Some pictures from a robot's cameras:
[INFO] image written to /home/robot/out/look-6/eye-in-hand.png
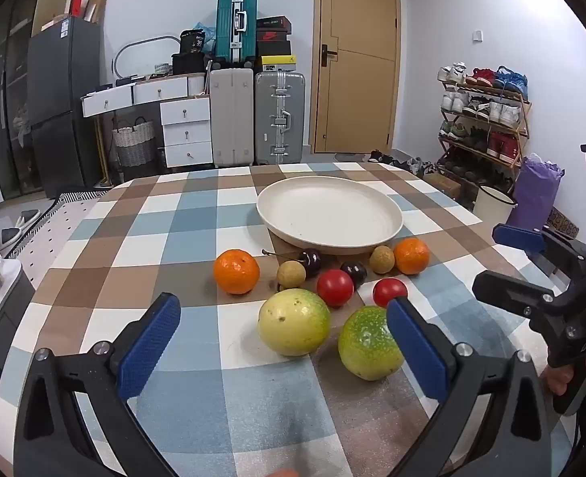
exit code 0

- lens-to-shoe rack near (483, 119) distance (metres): 1.2
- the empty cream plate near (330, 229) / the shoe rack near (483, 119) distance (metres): 1.7
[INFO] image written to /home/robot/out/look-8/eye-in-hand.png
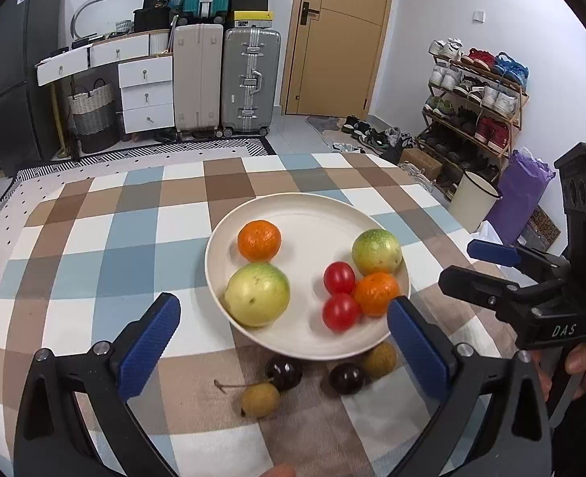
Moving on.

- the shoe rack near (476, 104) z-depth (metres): 1.1
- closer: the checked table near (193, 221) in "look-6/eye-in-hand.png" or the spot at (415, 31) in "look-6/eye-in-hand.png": checked table near (193, 221) in "look-6/eye-in-hand.png"
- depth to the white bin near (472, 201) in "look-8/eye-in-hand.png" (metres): 1.2
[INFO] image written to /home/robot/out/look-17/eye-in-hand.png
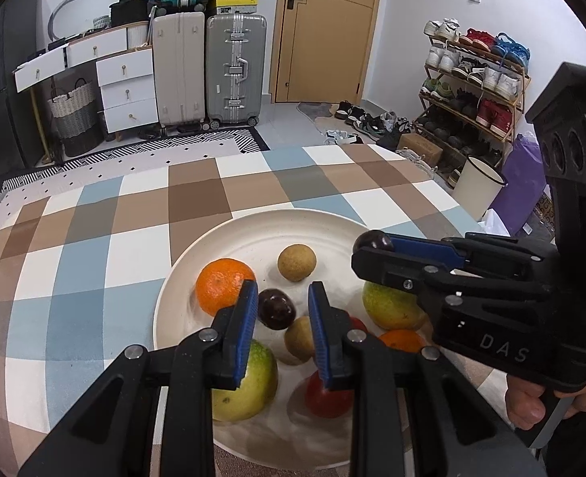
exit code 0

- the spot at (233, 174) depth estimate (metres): 0.3
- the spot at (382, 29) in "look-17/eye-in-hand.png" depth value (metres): 2.0
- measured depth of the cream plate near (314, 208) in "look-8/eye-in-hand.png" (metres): 0.3
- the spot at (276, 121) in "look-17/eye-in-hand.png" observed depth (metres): 2.0
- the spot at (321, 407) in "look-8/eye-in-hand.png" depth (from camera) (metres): 0.2
